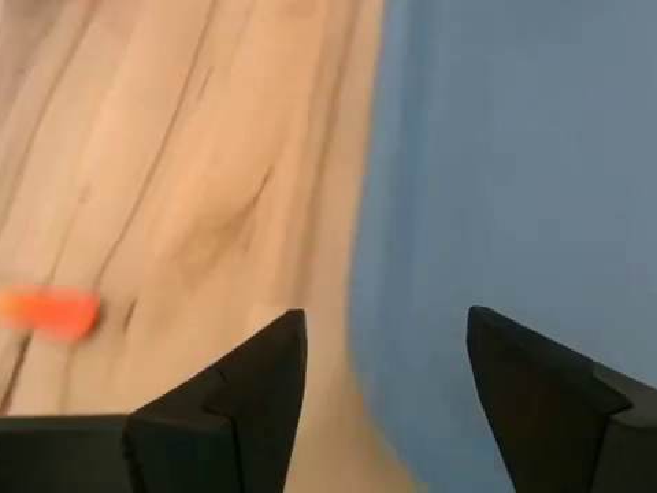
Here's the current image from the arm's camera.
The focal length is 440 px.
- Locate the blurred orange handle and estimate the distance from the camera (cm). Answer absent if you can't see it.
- x=47, y=308, 17 cm
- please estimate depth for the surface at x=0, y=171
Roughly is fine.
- approximately 20 cm
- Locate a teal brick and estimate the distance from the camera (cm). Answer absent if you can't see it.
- absent
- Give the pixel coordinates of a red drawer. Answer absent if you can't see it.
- absent
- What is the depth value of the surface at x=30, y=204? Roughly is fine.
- approximately 19 cm
